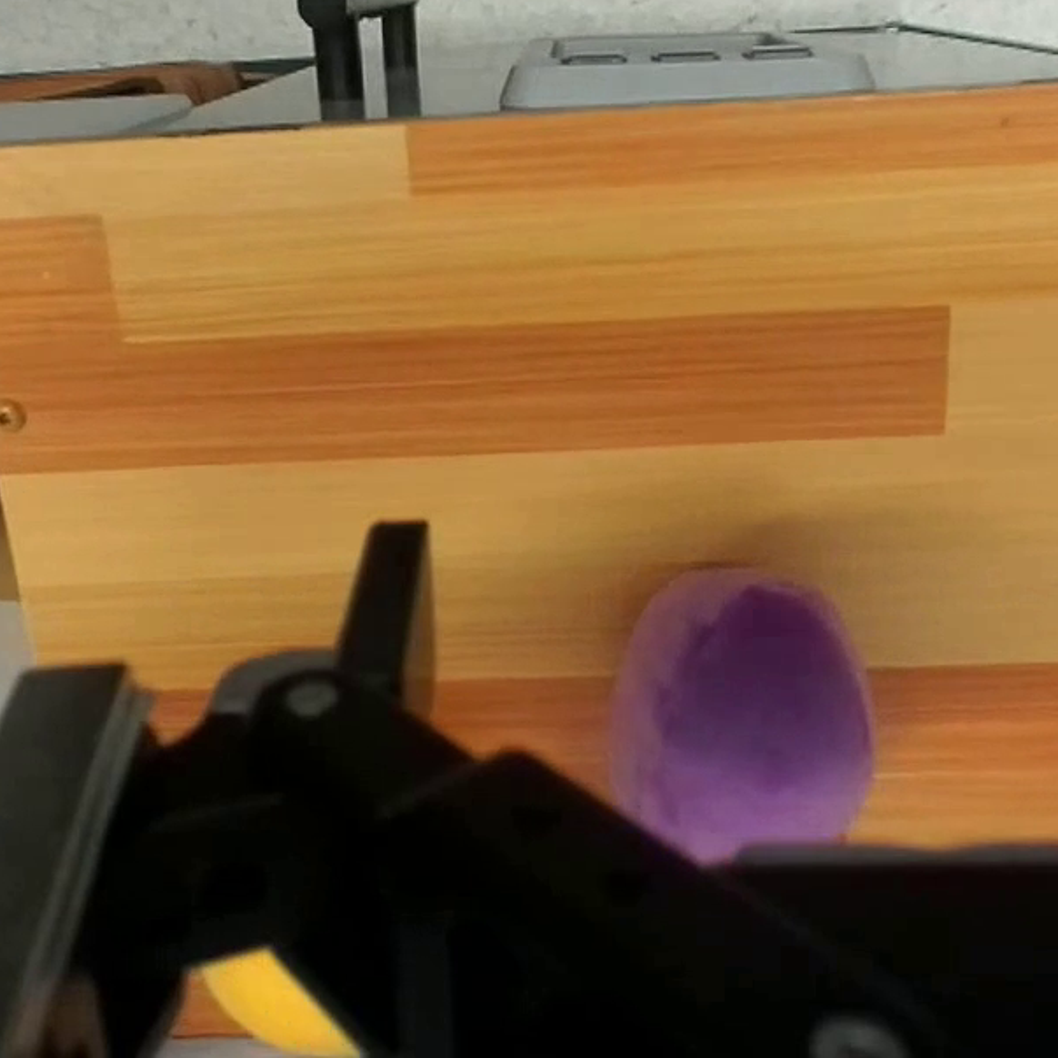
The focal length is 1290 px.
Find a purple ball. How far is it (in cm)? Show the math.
Position in the image: (762, 727)
Edge pixels: (609, 714), (872, 714)
Apparent span = 872 - 609 = 263 px
Real span ≈ 5.9 cm
Depth = focal length · real span / apparent span = 1290 · 5.9 / 263 = 28.9 cm
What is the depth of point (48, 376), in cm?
30.1
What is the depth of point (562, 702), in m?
0.327
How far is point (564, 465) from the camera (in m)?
0.306
